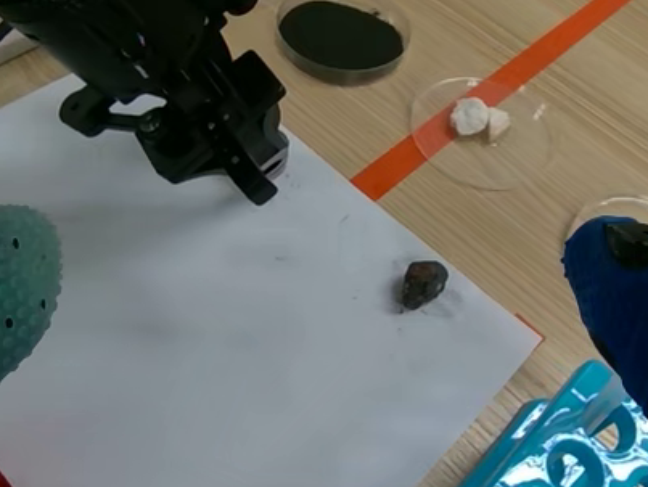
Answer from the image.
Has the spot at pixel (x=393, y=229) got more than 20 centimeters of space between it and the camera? yep
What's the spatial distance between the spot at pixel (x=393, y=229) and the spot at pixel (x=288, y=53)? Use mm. Between the spot at pixel (x=393, y=229) and the spot at pixel (x=288, y=53), the distance is 140 millimeters.
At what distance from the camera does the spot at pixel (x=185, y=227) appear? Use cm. Measured from the camera, the spot at pixel (x=185, y=227) is 33.2 centimeters away.
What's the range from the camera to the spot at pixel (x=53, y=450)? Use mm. From the lens, the spot at pixel (x=53, y=450) is about 271 millimeters away.
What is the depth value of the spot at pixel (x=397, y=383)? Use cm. Measured from the camera, the spot at pixel (x=397, y=383) is 29.6 centimeters away.
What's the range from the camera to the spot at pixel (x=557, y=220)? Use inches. The distance between the lens and the spot at pixel (x=557, y=220) is 14.0 inches.
